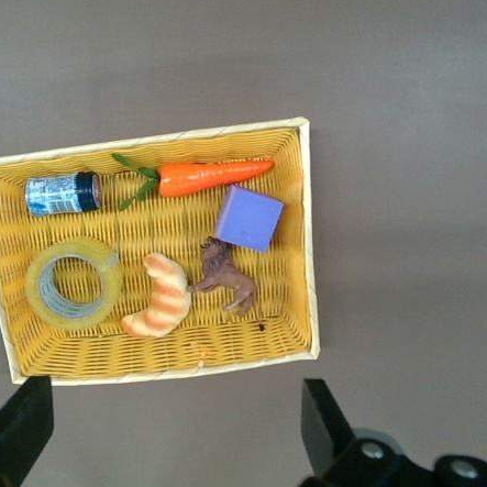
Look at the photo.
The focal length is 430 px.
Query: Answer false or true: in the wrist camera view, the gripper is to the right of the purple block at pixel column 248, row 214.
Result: false
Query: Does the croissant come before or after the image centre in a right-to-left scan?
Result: after
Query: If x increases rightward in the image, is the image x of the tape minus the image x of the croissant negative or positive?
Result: negative
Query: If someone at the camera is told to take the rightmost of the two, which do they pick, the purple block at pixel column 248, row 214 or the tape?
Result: the purple block
